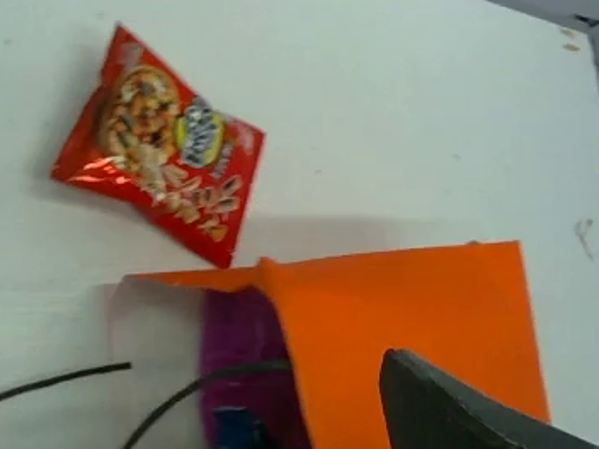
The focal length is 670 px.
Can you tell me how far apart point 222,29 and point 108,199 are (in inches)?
7.00

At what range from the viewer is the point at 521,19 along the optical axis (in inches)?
31.20

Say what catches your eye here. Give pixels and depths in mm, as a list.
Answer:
- magenta-purple packet (247,349): 425 mm

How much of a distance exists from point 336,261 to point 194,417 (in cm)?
16.1

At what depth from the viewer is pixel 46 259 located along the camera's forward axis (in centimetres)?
39.8

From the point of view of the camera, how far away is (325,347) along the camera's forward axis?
0.307 m

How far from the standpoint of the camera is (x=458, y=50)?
2.318 feet

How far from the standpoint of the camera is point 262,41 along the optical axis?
54.8 cm

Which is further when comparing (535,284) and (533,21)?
(533,21)

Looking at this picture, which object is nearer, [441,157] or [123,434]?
[123,434]

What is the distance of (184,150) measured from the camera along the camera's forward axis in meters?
0.433

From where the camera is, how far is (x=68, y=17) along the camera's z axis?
445mm

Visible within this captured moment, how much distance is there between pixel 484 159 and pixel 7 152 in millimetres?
469

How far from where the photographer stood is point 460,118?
2.242ft

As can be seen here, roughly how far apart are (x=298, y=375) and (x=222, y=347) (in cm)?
15.7

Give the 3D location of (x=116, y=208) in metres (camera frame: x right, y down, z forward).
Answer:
(-0.123, -0.011, 0.434)

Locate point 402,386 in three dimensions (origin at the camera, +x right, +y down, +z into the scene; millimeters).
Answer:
(20, 32, 133)

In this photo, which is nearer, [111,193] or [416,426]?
[416,426]
